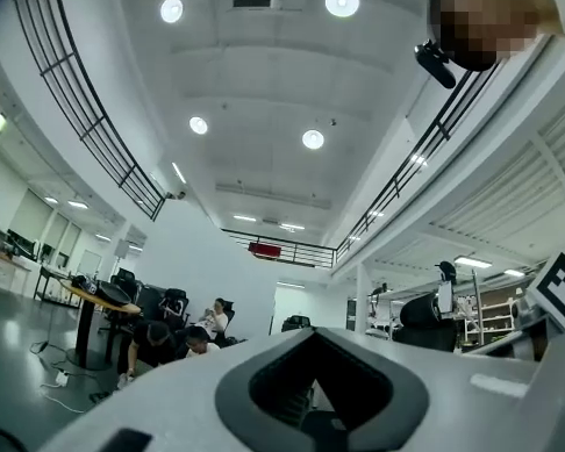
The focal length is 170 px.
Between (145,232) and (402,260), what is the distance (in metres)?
6.659

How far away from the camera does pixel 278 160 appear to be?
591.2 cm

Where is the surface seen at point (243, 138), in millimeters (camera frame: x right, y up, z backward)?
(-1278, 2783, -5416)

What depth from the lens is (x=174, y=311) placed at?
2890 millimetres

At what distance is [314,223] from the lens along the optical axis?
27.963 ft

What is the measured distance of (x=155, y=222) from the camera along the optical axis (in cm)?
460.3

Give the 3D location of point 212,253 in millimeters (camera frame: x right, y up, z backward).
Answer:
(-1735, -658, -4202)

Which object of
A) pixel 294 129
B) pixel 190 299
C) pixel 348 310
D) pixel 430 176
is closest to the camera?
pixel 430 176

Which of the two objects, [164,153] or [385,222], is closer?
[385,222]

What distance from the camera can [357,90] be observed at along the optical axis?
11.285ft

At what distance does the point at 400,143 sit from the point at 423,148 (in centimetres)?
199.1

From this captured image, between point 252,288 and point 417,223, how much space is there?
354.0cm

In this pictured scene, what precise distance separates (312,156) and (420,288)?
4848 millimetres

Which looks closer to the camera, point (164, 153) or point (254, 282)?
point (254, 282)

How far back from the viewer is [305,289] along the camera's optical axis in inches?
232.49

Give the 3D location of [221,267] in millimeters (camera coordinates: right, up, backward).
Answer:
(-1465, -969, -4052)

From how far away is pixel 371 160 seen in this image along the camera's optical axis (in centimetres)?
404.7

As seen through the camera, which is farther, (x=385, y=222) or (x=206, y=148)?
(x=206, y=148)

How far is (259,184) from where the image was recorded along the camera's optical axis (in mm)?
7040

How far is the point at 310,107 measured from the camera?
13.614ft

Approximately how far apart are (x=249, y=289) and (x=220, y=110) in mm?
5012

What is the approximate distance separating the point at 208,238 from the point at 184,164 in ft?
11.418

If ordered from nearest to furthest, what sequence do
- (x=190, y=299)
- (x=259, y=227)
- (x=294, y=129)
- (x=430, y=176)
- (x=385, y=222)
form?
(x=430, y=176) < (x=385, y=222) < (x=190, y=299) < (x=294, y=129) < (x=259, y=227)
